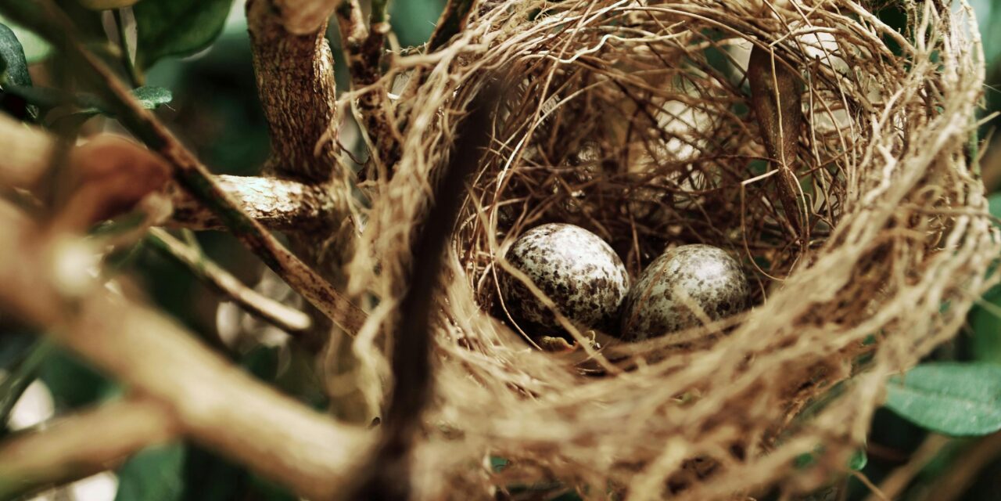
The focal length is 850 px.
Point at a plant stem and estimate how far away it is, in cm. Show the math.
Position in the image: (127, 50)
Edges: (116, 9), (138, 86)
Apparent size = √((138 − 116)² + (86 − 9)²) = 80 px
Real size ≈ 1.3 cm
Distance = focal length × real size / apparent size = 850 × 1.3 / 80 = 13.8 cm
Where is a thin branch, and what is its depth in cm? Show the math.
Position in the image: (260, 203)
Edges: (172, 206), (336, 203)
Apparent size = √((336 − 172)² + (206 − 203)²) = 164 px
Real size ≈ 2.4 cm
Distance = focal length × real size / apparent size = 850 × 2.4 / 164 = 12.4 cm
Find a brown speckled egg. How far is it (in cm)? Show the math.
Position in the image: (688, 278)
Edges: (622, 318), (740, 267)
Apparent size = √((740 − 622)² + (318 − 267)²) = 129 px
Real size ≈ 2.1 cm
Distance = focal length × real size / apparent size = 850 × 2.1 / 129 = 13.8 cm
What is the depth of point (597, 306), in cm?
14.0
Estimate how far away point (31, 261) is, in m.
0.077
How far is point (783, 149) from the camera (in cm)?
13.6
